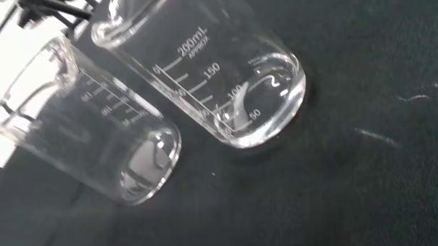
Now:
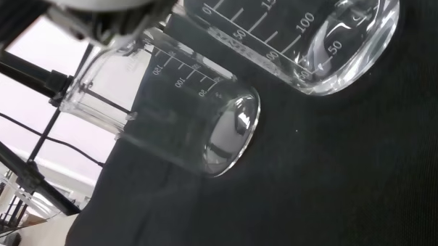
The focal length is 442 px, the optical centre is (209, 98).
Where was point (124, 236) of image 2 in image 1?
out of view
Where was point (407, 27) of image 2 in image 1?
[309, 104]
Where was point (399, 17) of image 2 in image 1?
[304, 93]
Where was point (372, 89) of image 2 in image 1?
[279, 151]
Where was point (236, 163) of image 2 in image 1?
[154, 195]
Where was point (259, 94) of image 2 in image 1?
[180, 131]
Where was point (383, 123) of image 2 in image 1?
[286, 182]
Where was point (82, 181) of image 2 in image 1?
out of view
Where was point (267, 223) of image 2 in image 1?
out of view
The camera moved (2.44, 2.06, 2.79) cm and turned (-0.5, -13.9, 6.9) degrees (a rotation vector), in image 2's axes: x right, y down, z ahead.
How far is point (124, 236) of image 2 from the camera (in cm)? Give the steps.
Same point in image 1: out of view, so can't triangulate
Depth by eye ≈ 35.1 cm
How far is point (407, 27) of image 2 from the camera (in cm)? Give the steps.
Same point in image 1: (309, 104)
Lens distortion: small
Corrected for the turn = (309, 104) rotated by (0.5, 13.9, -6.9) degrees = (430, 80)
Parallax in y = 80 - 27 = 53 px
Pixels from centre = 80 - 98 = -18 px
Depth = (focal length × move down - pixels from centre × move ahead) / parallax = (442 × 2.06 - (-18) × 2.79) / 53 = (910.52 - (-50.22)) / 53 = 960.74 / 53 = 18.1 cm
